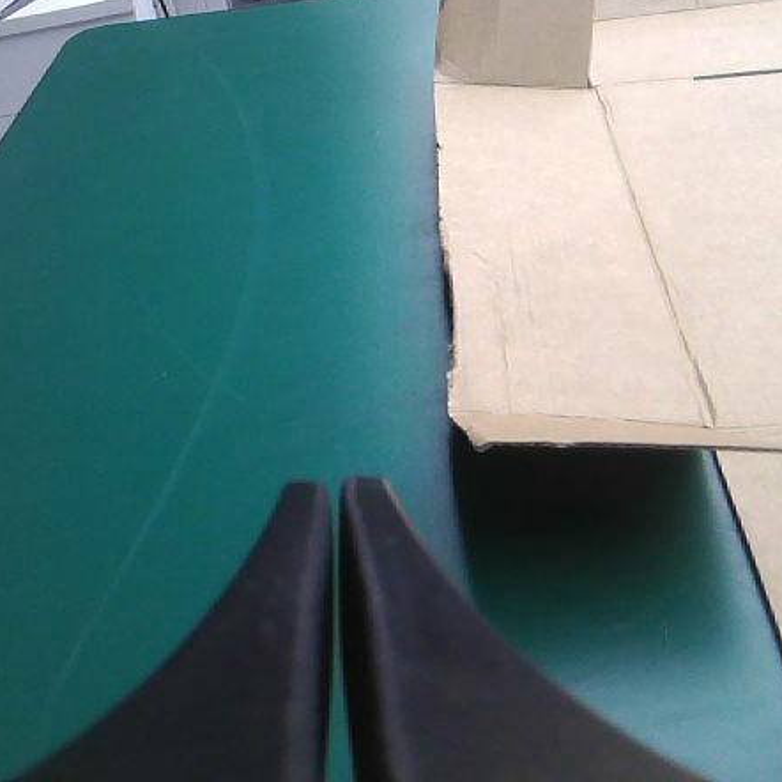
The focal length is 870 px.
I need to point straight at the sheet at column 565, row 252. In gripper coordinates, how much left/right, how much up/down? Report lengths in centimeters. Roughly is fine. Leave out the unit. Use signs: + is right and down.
12, 5
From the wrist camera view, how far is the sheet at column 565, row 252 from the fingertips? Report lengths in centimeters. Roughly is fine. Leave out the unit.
34
